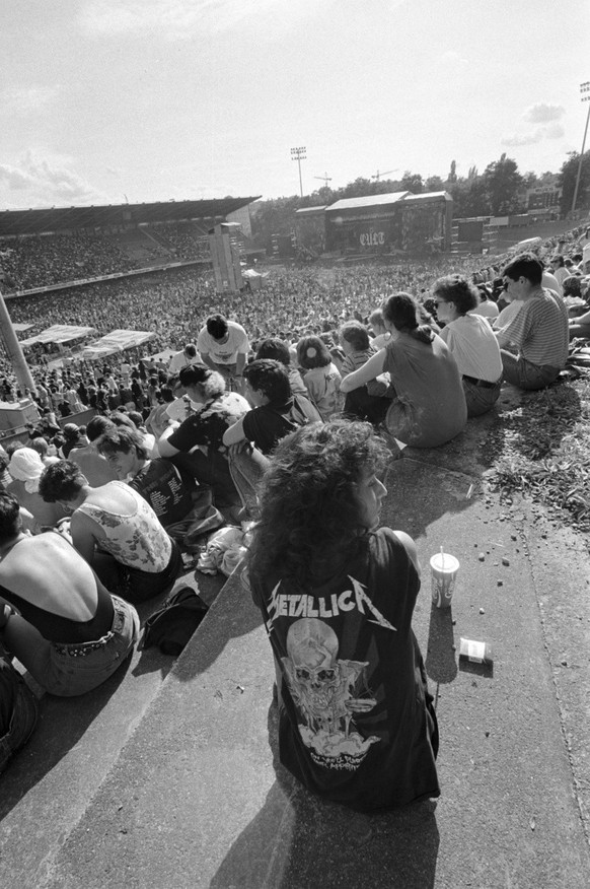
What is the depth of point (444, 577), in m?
2.38
